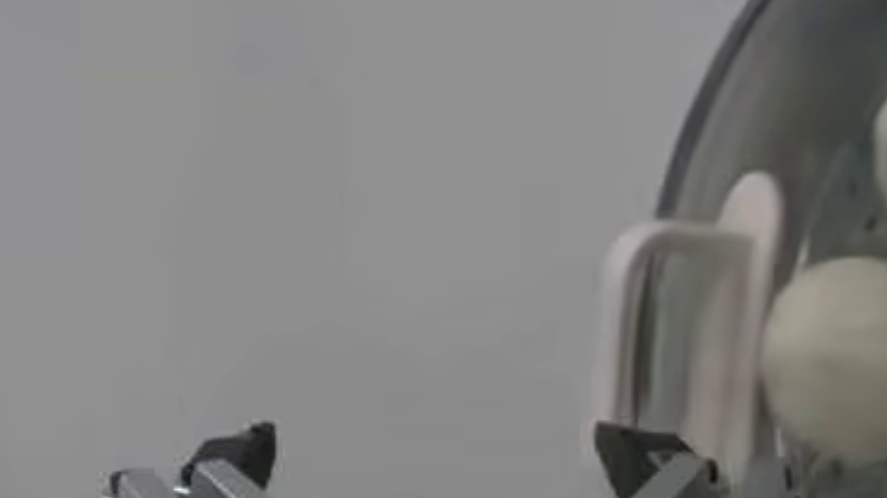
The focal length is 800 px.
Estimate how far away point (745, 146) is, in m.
0.347
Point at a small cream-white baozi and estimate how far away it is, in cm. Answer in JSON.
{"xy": [851, 332], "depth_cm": 28.9}
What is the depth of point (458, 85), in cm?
56.9
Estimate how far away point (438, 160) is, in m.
0.569
